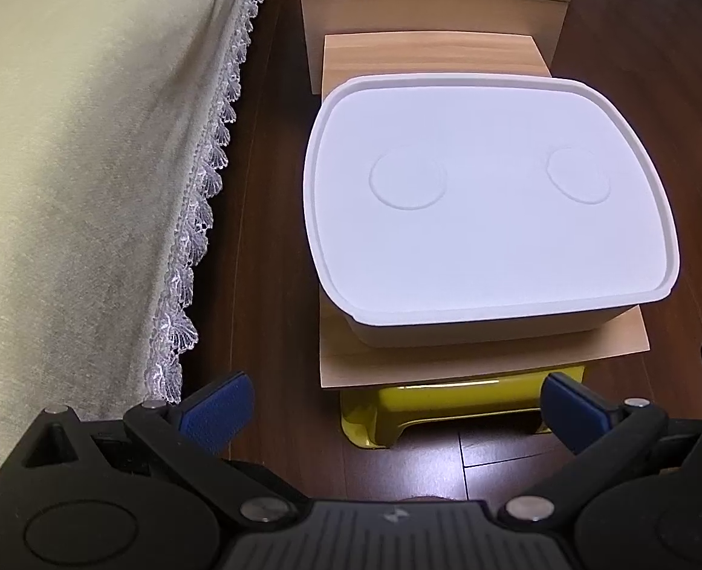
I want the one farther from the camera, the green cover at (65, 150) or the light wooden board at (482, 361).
The light wooden board sits farther back.
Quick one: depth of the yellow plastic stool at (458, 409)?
The camera is 401 mm from the yellow plastic stool at (458, 409).
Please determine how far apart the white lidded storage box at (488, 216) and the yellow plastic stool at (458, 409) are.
About 187 mm.
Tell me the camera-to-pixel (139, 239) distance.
Close to 376 mm.
